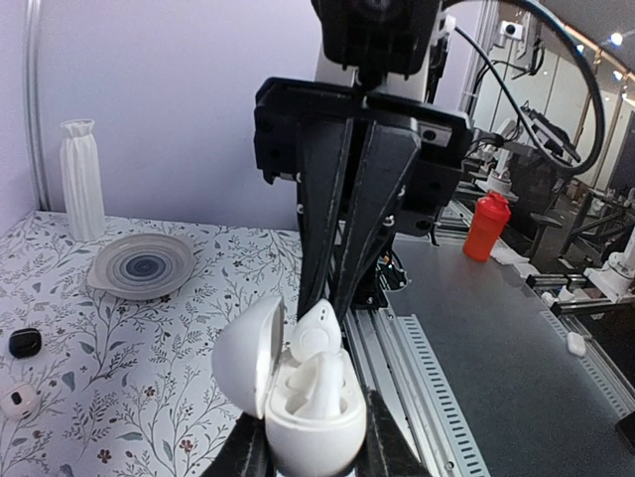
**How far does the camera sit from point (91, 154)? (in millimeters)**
I'd say 531 millimeters.

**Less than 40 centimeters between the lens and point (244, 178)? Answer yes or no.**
no

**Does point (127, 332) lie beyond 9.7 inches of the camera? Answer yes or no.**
yes

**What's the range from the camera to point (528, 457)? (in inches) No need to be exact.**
Maybe 13 inches.

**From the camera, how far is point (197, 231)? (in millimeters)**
702 millimeters from the camera.

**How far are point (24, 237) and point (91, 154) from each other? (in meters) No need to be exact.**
I'd say 0.26 meters.

